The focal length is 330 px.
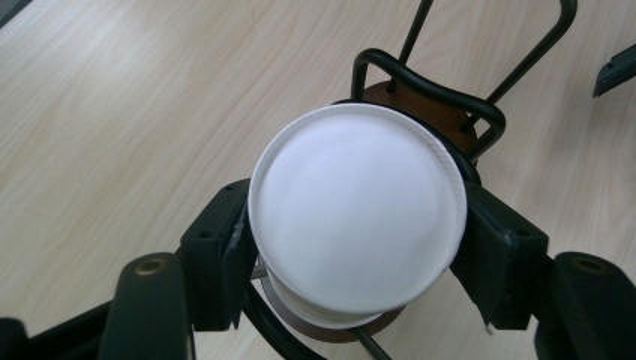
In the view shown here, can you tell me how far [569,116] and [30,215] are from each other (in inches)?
16.72

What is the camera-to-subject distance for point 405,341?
0.211m

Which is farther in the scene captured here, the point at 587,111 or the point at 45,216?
the point at 587,111

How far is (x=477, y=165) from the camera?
24.9cm

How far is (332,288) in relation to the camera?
0.241 ft

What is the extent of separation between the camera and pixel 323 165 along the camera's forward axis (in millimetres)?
83

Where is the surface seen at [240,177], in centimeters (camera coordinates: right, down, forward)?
(-5.7, -0.1, 24.6)

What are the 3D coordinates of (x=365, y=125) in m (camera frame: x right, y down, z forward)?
(0.013, -0.014, 0.086)

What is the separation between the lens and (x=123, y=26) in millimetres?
291

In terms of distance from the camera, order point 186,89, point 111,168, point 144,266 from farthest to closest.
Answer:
point 186,89, point 111,168, point 144,266

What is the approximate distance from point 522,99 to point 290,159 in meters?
0.263

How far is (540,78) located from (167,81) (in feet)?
1.040

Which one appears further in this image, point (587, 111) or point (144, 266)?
point (587, 111)

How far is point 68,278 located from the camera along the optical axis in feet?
0.730

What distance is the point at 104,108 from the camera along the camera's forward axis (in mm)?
264

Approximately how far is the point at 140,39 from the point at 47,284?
209 mm

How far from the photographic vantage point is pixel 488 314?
76 mm
